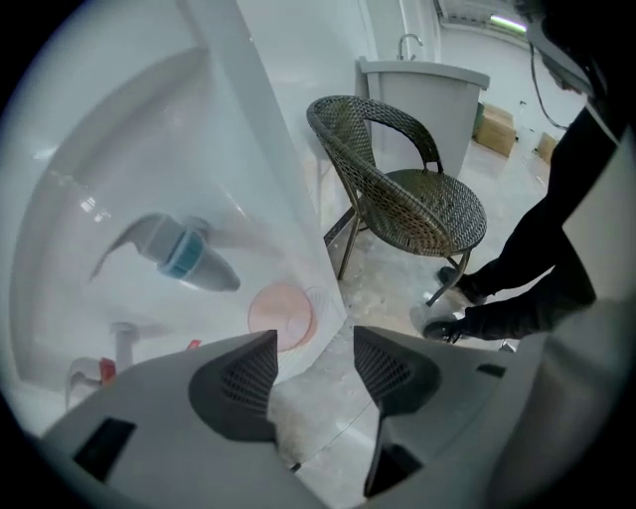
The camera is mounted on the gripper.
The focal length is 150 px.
Tell me which of point 441,181 and point 374,291 sits nearer to the lens.
=> point 441,181
Less than 30 centimetres from the camera: is that where point 341,355 is? Write 1 for yes and 0 for no.
=> 0
distance camera point 237,224
=> approx. 10.9 centimetres
So how far away from us is point 423,336 in this picture?
=> approx. 51.0 centimetres
what's the real distance point 423,336 to point 237,224
=> approx. 75.0 centimetres
